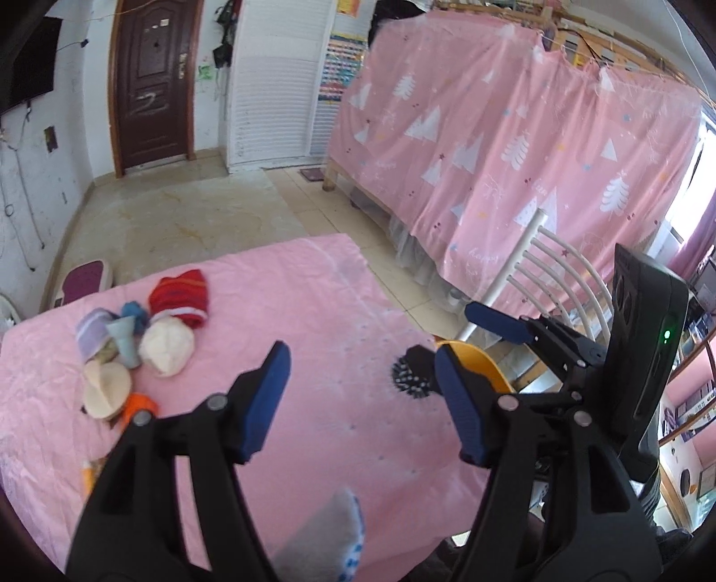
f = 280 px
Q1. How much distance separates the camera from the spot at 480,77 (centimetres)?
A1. I'd estimate 97.3 cm.

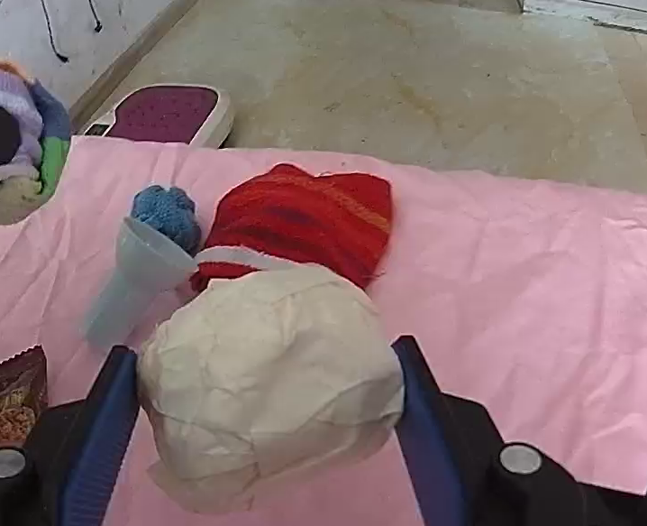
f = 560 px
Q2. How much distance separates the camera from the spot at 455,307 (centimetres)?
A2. I'd estimate 20.5 cm.

